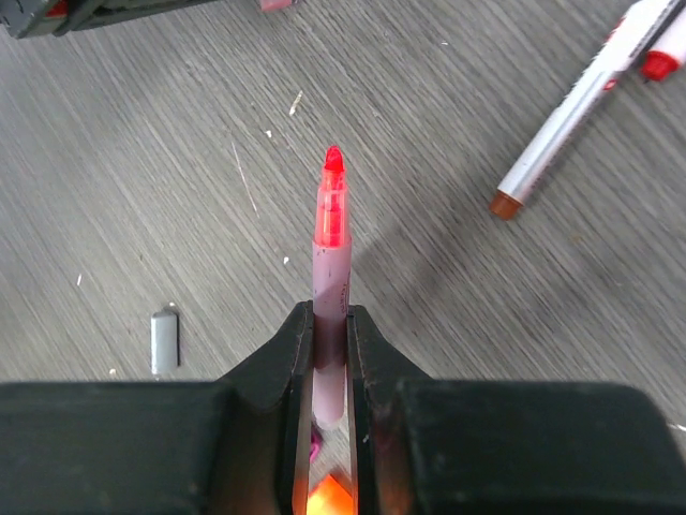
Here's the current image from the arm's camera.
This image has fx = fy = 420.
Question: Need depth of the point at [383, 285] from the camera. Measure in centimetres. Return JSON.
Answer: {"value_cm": 17.3}

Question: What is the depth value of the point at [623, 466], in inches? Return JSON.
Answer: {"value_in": 1.2}

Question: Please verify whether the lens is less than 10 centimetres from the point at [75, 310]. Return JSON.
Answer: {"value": false}

